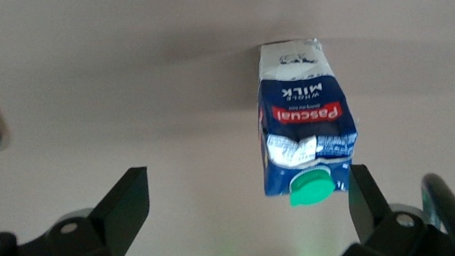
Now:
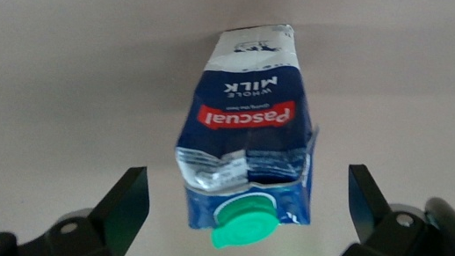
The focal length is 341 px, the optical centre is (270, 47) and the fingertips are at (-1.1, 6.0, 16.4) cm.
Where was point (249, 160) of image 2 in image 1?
[318, 143]
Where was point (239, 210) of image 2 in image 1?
[308, 179]
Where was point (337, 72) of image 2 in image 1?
[355, 77]
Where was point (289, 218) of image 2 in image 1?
[338, 186]
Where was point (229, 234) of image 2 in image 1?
[302, 196]
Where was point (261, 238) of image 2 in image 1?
[322, 199]
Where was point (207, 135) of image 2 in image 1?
[283, 127]
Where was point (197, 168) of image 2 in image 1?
[282, 150]
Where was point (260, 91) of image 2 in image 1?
[310, 94]
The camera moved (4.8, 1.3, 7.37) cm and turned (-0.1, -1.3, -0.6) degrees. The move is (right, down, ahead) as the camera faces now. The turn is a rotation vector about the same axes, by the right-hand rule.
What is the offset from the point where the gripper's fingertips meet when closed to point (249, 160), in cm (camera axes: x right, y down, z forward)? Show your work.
Same point in image 1: (318, 143)
Lens distortion: small
Corrected for the turn = (318, 143) rotated by (0.1, 1.3, 0.6) degrees = (325, 143)
Shift in x = 325 - 249 = 76 px
Pixels from centre = 325 - 270 = 55 px
Depth = (focal length × move right - pixels from centre × move ahead) / shift = (341 × 4.8 - 55 × 7.37) / 76 = (1636.8 - 405.35) / 76 = 1231.45 / 76 = 16.2 cm
Right of the camera = (x - centre x) × depth / focal length = (249 - 270) × 16.2 / 341 = -1.0 cm
Down from the camera = (y - centre y) × depth / focal length = (160 - 47) × 16.2 / 341 = 5.4 cm
From the fingertips = (right, down, depth) - fingertips = (-1.0, 5.4, 16.2) - (-1.1, 6.0, 16.4) = (0.1, -0.6, -0.2) cm
Between the fingers? yes
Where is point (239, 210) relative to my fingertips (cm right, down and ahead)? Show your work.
Same point in image 1: (308, 179)
Lens distortion: small
Corrected for the turn = (308, 179) rotated by (0.1, 1.3, 0.6) degrees = (314, 179)
Shift in x = 314 - 239 = 75 px
Pixels from centre = 314 - 270 = 44 px
Depth = (focal length × move right - pixels from centre × move ahead) / shift = (341 × 4.8 - 44 × 7.37) / 75 = (1636.8 - 324.28) / 75 = 1312.52 / 75 = 17.5 cm
Right of the camera = (x - centre x) × depth / focal length = (239 - 270) × 17.5 / 341 = -1.6 cm
Down from the camera = (y - centre y) × depth / focal length = (210 - 47) × 17.5 / 341 = 8.4 cm
From the fingertips = (right, down, depth) - fingertips = (-1.6, 8.4, 17.5) - (-1.1, 6.0, 16.4) = (-0.5, 2.4, 1.1) cm
Between the fingers? no
